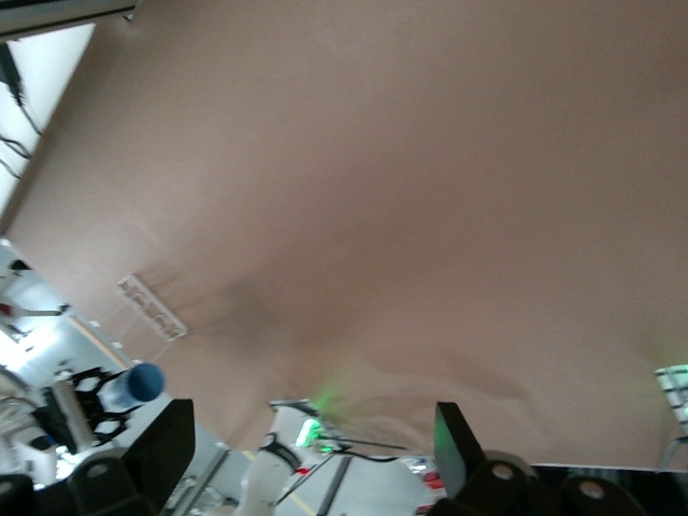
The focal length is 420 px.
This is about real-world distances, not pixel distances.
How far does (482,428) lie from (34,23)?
1.04m

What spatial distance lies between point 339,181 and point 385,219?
99mm

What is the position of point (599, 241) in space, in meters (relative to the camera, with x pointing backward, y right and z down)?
(-0.561, 0.343, -0.025)

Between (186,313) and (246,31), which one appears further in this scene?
(186,313)

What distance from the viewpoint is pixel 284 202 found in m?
0.76

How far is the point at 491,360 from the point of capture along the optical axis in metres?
0.78

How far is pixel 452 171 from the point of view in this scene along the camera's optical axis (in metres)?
0.59

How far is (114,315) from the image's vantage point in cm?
139.6

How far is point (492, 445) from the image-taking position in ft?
3.09

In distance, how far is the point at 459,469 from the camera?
0.386 feet

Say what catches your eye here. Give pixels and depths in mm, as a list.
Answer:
- cup [142, 384]: 728 mm

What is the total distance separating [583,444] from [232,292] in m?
0.82

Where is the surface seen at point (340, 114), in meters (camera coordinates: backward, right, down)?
(-0.607, -0.010, -0.212)

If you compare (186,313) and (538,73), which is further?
(186,313)

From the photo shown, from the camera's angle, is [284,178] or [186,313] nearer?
[284,178]

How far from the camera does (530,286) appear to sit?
0.65m

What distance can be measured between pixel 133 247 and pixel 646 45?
1098mm

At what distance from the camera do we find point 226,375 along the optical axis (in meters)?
1.31
